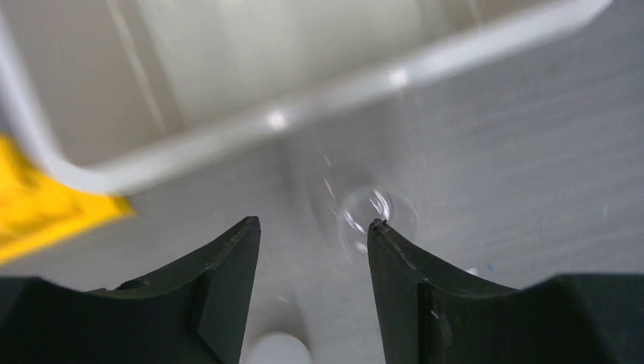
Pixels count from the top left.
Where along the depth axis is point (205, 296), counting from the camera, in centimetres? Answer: 7.8 centimetres from the camera.
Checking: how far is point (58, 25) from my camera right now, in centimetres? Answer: Depth: 19.2 centimetres.
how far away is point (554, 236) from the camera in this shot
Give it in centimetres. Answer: Close to 29.9 centimetres.
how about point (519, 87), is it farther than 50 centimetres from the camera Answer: No.
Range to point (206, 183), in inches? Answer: Roughly 11.8 inches from the viewpoint.
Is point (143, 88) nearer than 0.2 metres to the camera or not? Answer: No.
